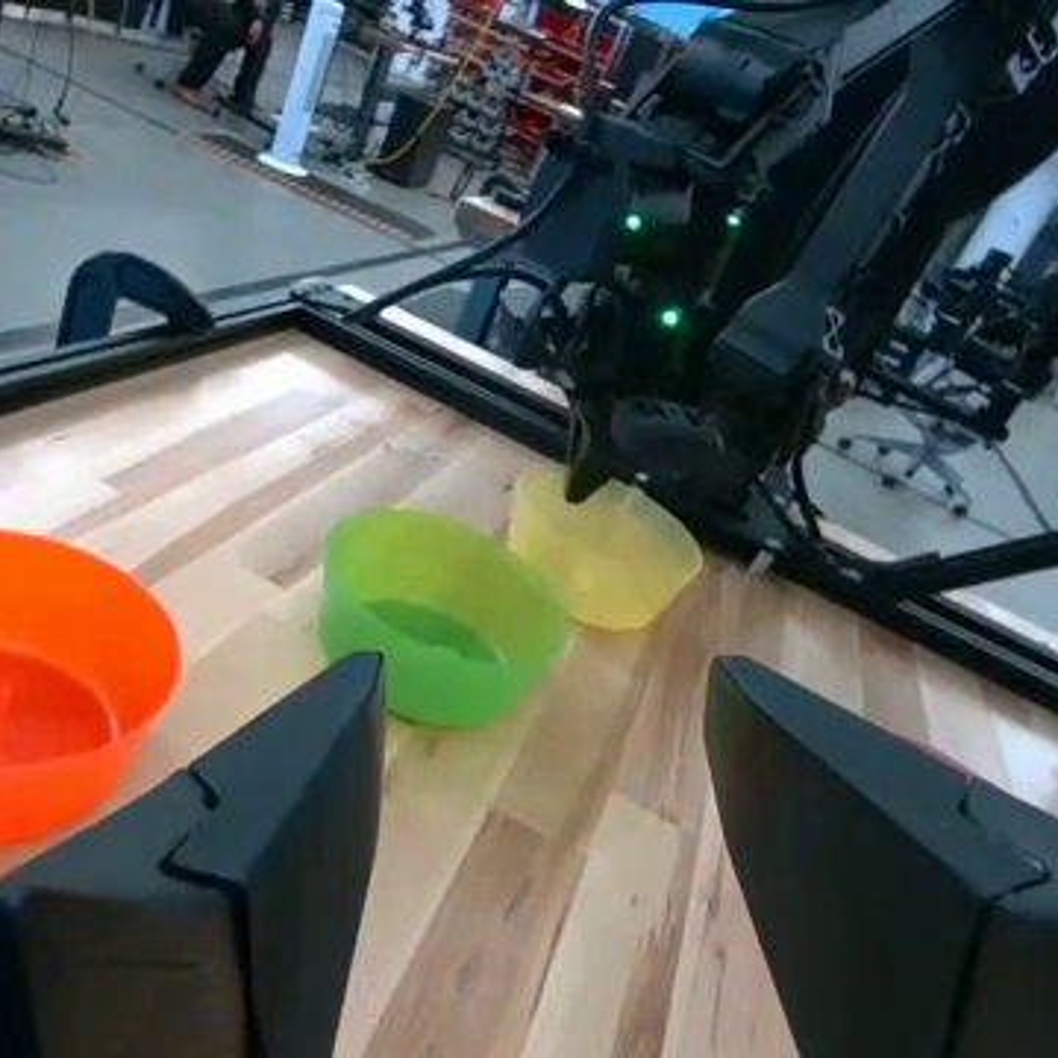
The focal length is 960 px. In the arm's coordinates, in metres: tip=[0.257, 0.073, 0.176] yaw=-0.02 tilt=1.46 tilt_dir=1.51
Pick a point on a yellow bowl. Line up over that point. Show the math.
Yellow bowl: pixel (609, 589)
Going straight down, the gripper lands: below the picture
Gap right in the picture ≈ 0.132 m
Gap up in the picture ≈ 0.385 m
Picture right, in the arm's axes = (cos(yaw), sin(yaw)) = (cos(-0.02), sin(-0.02)) = (1.000, -0.020)
Picture up, in the arm's axes = (-sin(yaw), cos(yaw)) = (0.020, 1.000)
Move = gap right × picture right + gap up × picture up = 0.132 × (1.000, -0.020) + 0.385 × (0.020, 1.000) = (0.140, 0.382) m
Goal = tip + move = (0.257, 0.073) + (0.140, 0.382) = (0.397, 0.455) m
Length of the move = √(0.140² + 0.382²) = 0.407 m
Lined up already (within 0.02 m)? 0.407 ≥ 0.02, so no
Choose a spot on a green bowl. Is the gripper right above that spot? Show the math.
Green bowl: pixel (433, 601)
Going straight down, the gripper lands: below the picture
Gap right in the picture ≈ 0.033 m
Gap up in the picture ≈ 0.335 m
Picture right, in the arm's axes = (cos(yaw), sin(yaw)) = (cos(-0.02), sin(-0.02)) = (1.000, -0.020)
Picture up, in the arm's axes = (-sin(yaw), cos(yaw)) = (0.020, 1.000)
Move = gap right × picture right + gap up × picture up = 0.033 × (1.000, -0.020) + 0.335 × (0.020, 1.000) = (0.040, 0.334) m
Goal = tip + move = (0.257, 0.073) + (0.040, 0.334) = (0.297, 0.407) m
Length of the move = √(0.040² + 0.334²) = 0.336 m
Lined up (within 0.02 m)? 0.336 ≥ 0.02, so no
